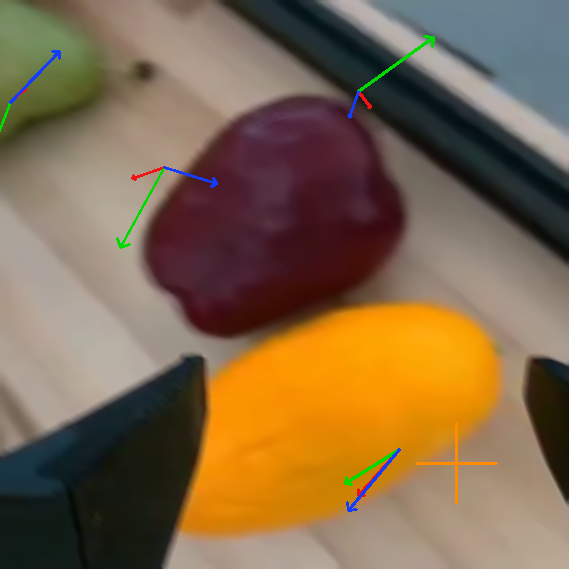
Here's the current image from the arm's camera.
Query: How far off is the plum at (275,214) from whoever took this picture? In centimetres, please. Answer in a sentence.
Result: The camera sees the plum at (275,214) at a depth of 14.2cm.
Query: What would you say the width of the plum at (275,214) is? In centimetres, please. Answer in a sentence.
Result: The real-world width of the plum at (275,214) is close to 7.8cm.
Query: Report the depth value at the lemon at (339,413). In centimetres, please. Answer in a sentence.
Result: The distance from the camera to the lemon at (339,413) comes out to 13.3cm.
